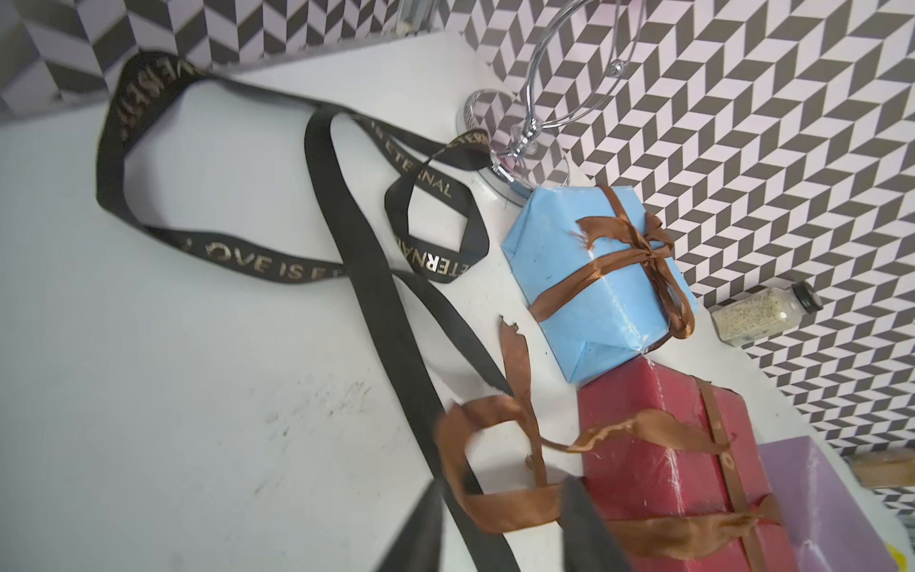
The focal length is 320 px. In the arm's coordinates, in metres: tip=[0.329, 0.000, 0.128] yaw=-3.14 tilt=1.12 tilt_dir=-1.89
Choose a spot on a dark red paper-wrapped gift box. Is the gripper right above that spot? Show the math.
Dark red paper-wrapped gift box: pixel (643, 479)
Where the gripper would land: (360, 494)
Gap right in the picture ≈ 0.164 m
Gap up in the picture ≈ 0.009 m
Picture right, in the arm's axes = (cos(yaw), sin(yaw)) = (cos(-3.14), sin(-3.14)) = (-1.000, -0.002)
Picture up, in the arm's axes = (-sin(yaw), cos(yaw)) = (0.002, -1.000)
Move = gap right × picture right + gap up × picture up = 0.164 × (-1.000, -0.002) + 0.009 × (0.002, -1.000) = (-0.164, -0.009) m
New position = tip + move = (0.329, 0.000) + (-0.164, -0.009) = (0.165, -0.009) m
Distance to move = √((-0.164)² + (-0.009)²) = 0.164 m
Lined up (within 0.02 m)? 0.164 ≥ 0.02, so no
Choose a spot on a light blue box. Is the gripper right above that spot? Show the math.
Light blue box: pixel (611, 320)
Where the gripper would land: (360, 494)
Gap right in the picture ≈ 0.147 m
Gap up in the picture ≈ 0.109 m
Picture right, in the arm's axes = (cos(yaw), sin(yaw)) = (cos(-3.14), sin(-3.14)) = (-1.000, -0.002)
Picture up, in the arm's axes = (-sin(yaw), cos(yaw)) = (0.002, -1.000)
Move = gap right × picture right + gap up × picture up = 0.147 × (-1.000, -0.002) + 0.109 × (0.002, -1.000) = (-0.147, -0.109) m
New position = tip + move = (0.329, 0.000) + (-0.147, -0.109) = (0.182, -0.109) m
Distance to move = √((-0.147)² + (-0.109)²) = 0.183 m
Lined up (within 0.02 m)? 0.183 ≥ 0.02, so no
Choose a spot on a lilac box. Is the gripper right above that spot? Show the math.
Lilac box: pixel (837, 543)
Where the gripper would land: (360, 494)
Gap right in the picture ≈ 0.383 m
Gap up in the picture ≈ -0.032 m
Picture right, in the arm's axes = (cos(yaw), sin(yaw)) = (cos(-3.14), sin(-3.14)) = (-1.000, -0.002)
Picture up, in the arm's axes = (-sin(yaw), cos(yaw)) = (0.002, -1.000)
Move = gap right × picture right + gap up × picture up = 0.383 × (-1.000, -0.002) + (-0.032) × (0.002, -1.000) = (-0.383, 0.031) m
New position = tip + move = (0.329, 0.000) + (-0.383, 0.031) = (-0.054, 0.031) m
Distance to move = √((-0.383)² + 0.031²) = 0.384 m
Lined up (within 0.02 m)? 0.384 ≥ 0.02, so no
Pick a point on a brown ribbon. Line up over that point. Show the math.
Brown ribbon: pixel (598, 227)
Where the gripper would land: (360, 494)
Gap right in the picture ≈ 0.139 m
Gap up in the picture ≈ 0.184 m
Picture right, in the arm's axes = (cos(yaw), sin(yaw)) = (cos(-3.14), sin(-3.14)) = (-1.000, -0.002)
Picture up, in the arm's axes = (-sin(yaw), cos(yaw)) = (0.002, -1.000)
Move = gap right × picture right + gap up × picture up = 0.139 × (-1.000, -0.002) + 0.184 × (0.002, -1.000) = (-0.139, -0.184) m
New position = tip + move = (0.329, 0.000) + (-0.139, -0.184) = (0.190, -0.184) m
Distance to move = √((-0.139)² + (-0.184)²) = 0.231 m
Lined up to begin with (within 0.02 m)? 0.231 ≥ 0.02, so no
